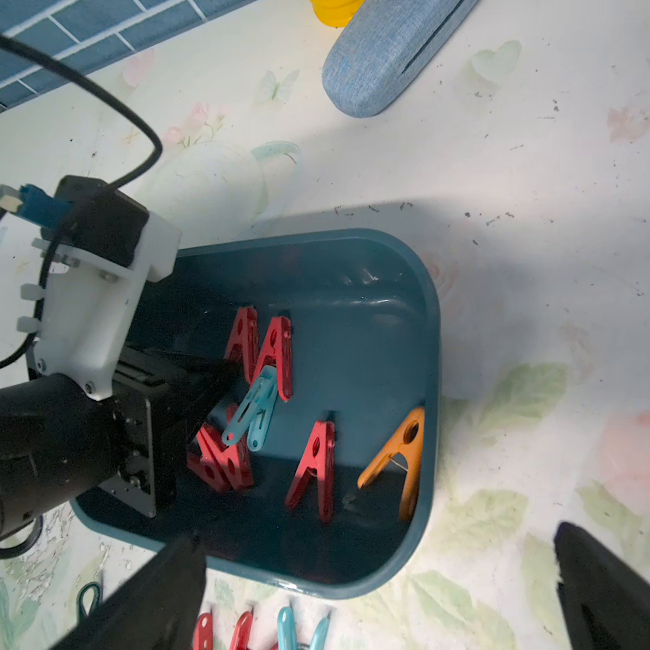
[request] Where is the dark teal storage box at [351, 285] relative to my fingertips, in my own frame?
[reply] Left 1.4 cm; up 0.4 cm; forward 17.8 cm
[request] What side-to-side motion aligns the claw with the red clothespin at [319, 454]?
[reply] Left 3.3 cm
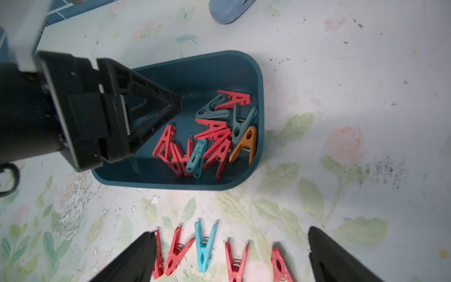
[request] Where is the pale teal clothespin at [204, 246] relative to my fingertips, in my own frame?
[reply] Left 3.2 cm; down 11.9 cm; forward 7.2 cm
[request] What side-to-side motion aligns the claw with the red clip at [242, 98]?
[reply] Right 2.1 cm
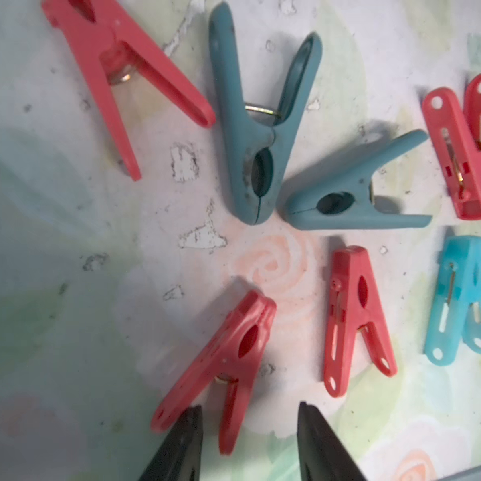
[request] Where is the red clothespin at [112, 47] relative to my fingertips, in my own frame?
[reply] Left 3.6 cm; up 10.2 cm; forward 2.5 cm
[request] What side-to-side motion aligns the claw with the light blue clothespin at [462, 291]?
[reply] Right 9.3 cm
